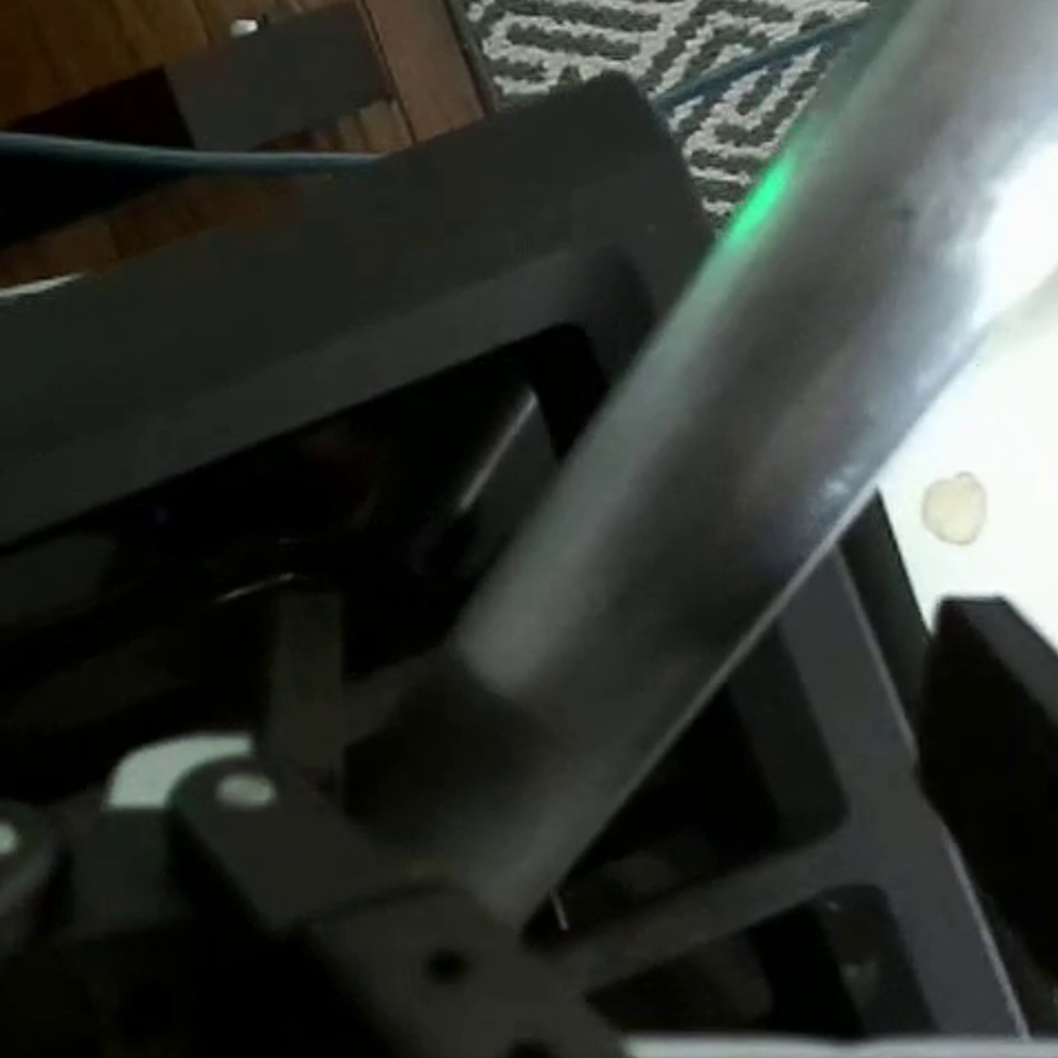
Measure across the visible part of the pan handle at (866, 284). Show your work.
Actual span ≈ 2.3 cm
Edges: (746, 204), (969, 354)
Span in the image = sqrt((969 - 746)^2 + (354 - 204)^2) = 269 px
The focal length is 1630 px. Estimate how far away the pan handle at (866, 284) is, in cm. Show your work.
Depth = focal length * actual span / span in the image = 1630 * 2.3 / 269 = 13.9 cm
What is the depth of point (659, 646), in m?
0.150
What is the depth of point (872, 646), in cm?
26.4
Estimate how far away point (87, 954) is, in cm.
11.3
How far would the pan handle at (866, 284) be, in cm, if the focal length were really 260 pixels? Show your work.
Depth = focal length * actual span / span in the image = 260 * 2.3 / 269 = 2.2 cm
